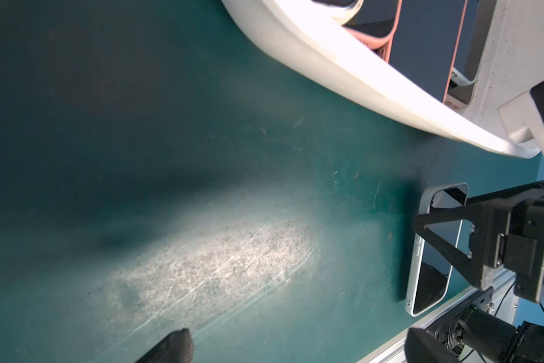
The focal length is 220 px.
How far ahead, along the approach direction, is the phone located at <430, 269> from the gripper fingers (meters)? 0.145 m
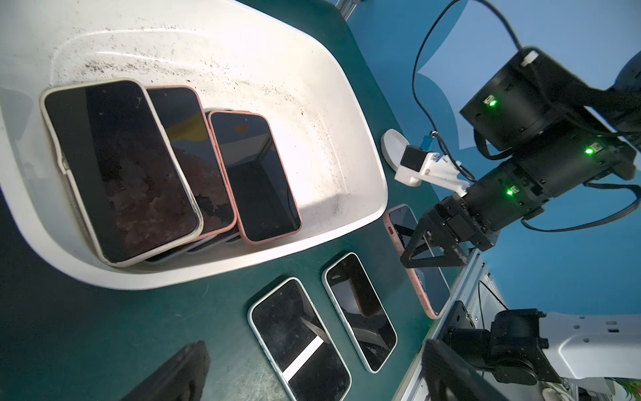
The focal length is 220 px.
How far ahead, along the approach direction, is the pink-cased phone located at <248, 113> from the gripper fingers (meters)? 0.233 m
